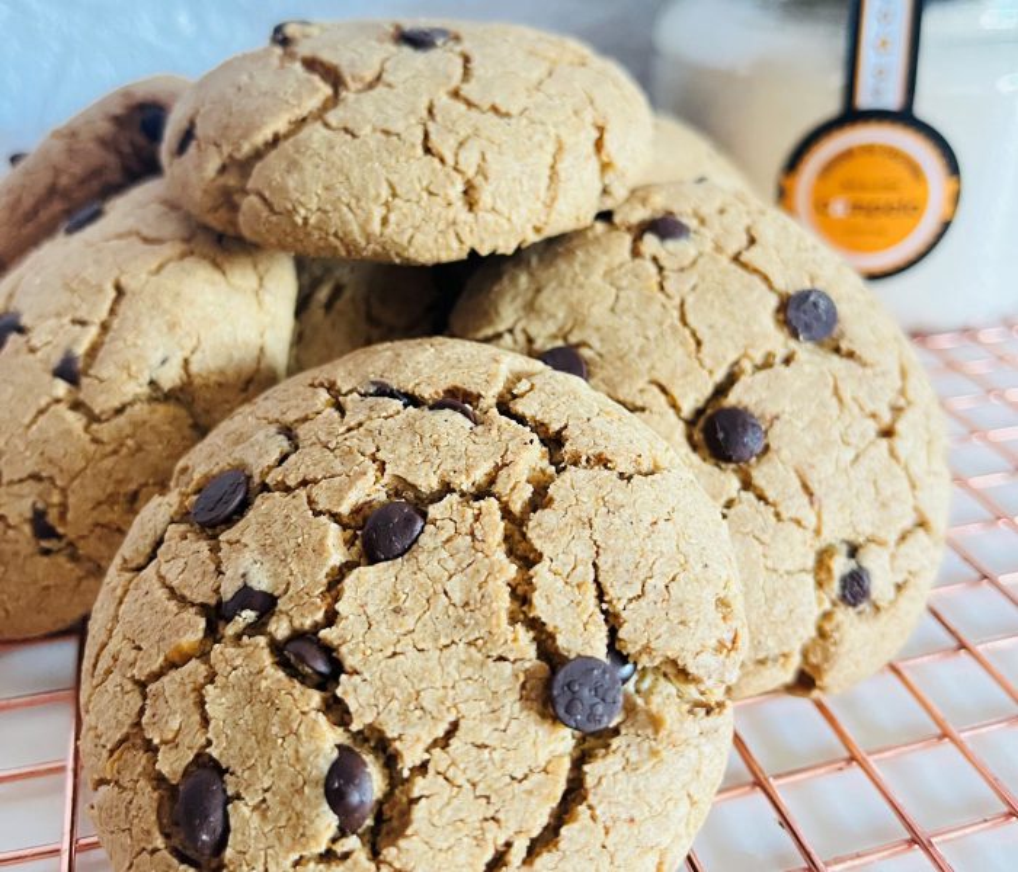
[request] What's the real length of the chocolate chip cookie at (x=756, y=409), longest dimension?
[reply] I make the chocolate chip cookie at (x=756, y=409) about 71 millimeters.
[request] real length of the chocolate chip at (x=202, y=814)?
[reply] Roughly 10 millimeters at its longest.
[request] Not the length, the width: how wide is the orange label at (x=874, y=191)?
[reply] Close to 33 millimeters.
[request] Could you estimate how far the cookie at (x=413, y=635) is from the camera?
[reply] I'd say 180 millimeters.
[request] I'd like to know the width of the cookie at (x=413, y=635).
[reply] My estimate is 76 millimeters.
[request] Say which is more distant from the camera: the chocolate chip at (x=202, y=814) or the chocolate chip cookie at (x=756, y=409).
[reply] I think the chocolate chip cookie.
